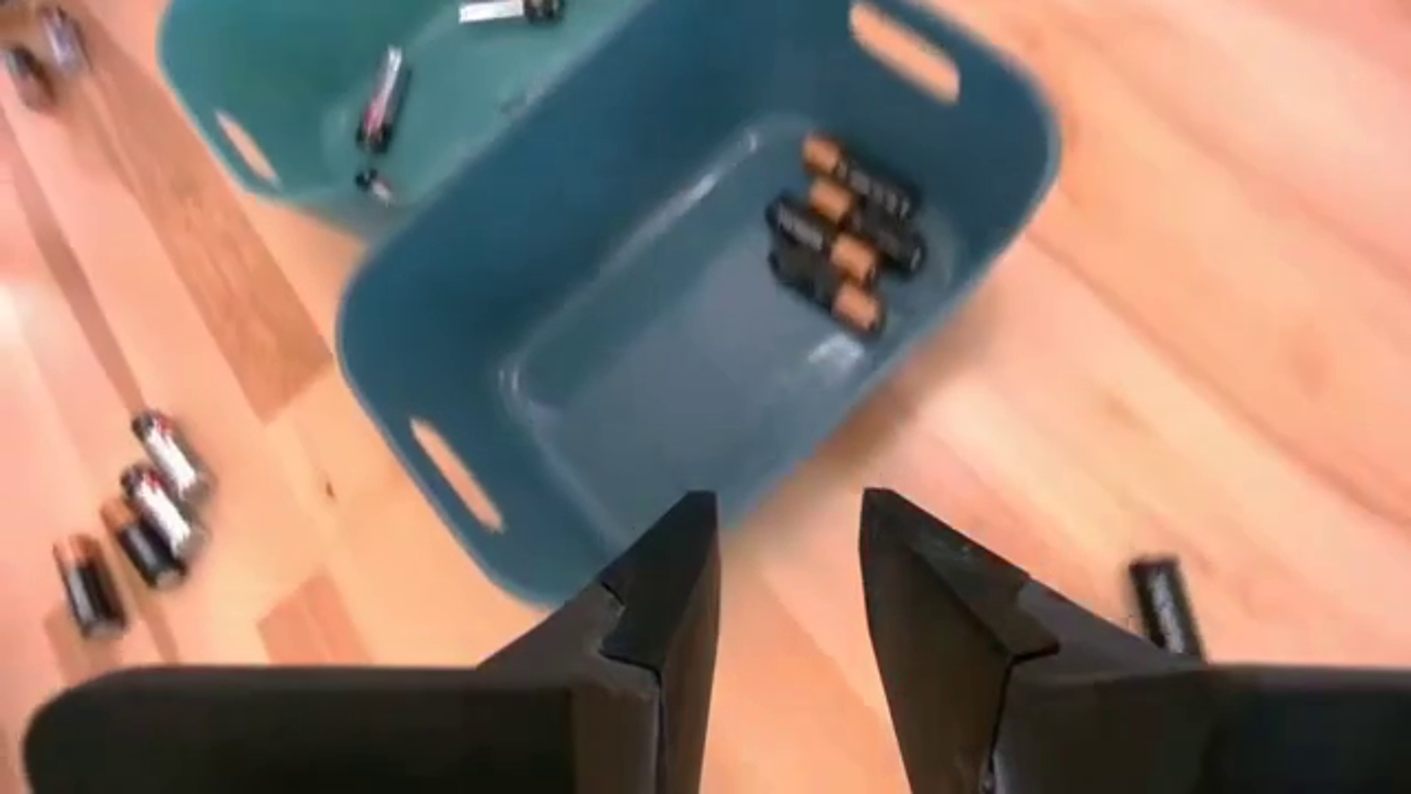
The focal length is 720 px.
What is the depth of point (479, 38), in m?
0.35
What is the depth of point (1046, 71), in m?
0.28
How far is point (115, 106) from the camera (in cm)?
41.6
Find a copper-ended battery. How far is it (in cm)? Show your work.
Pixel: (801, 267)
Edges: (774, 252), (883, 323)
Size in the image = √((883 - 774)² + (323 - 252)²) = 130 px
Physical size ≈ 4.9 cm
Depth = focal length · physical size / size in the image = 720 · 4.9 / 130 = 27.1 cm
